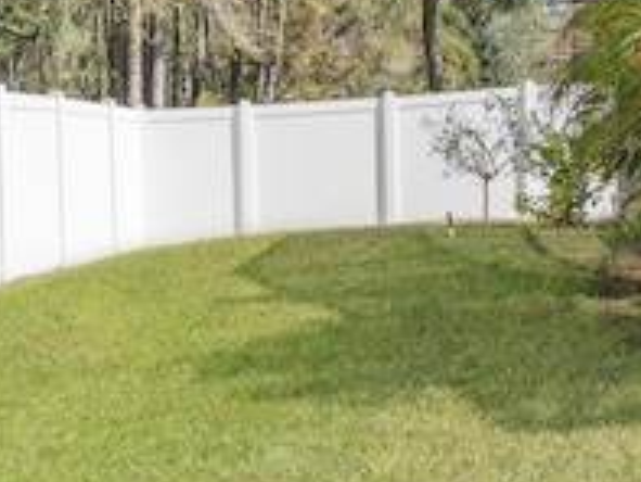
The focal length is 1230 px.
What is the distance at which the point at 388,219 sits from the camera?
15456 millimetres

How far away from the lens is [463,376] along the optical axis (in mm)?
6140

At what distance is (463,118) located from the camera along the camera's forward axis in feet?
49.8

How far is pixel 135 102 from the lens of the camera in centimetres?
1894

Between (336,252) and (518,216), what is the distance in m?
4.36

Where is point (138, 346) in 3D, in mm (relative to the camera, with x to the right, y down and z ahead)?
(-1080, 635, 7589)

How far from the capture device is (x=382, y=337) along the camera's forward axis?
7.19 meters

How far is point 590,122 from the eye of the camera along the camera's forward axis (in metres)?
7.07

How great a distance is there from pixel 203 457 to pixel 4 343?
10.9 ft

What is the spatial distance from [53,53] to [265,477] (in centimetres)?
2394

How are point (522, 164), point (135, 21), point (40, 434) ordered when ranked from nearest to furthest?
point (40, 434) → point (522, 164) → point (135, 21)

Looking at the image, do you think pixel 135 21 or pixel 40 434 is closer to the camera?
pixel 40 434

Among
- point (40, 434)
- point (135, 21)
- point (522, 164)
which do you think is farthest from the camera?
point (135, 21)

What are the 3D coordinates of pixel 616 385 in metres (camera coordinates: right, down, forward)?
(1.39, 0.68, 5.66)

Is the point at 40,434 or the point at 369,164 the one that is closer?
the point at 40,434

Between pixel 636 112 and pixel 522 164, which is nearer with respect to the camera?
pixel 636 112

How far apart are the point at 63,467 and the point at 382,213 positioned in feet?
34.0

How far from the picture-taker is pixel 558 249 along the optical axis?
1039 cm

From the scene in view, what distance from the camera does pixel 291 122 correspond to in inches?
601

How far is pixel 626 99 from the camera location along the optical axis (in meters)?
6.23

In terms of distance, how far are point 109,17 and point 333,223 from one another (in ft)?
30.0

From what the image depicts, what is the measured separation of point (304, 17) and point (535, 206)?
12.8 meters

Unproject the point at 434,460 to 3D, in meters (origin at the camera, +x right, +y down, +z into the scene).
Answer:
(0.46, 0.87, 4.86)
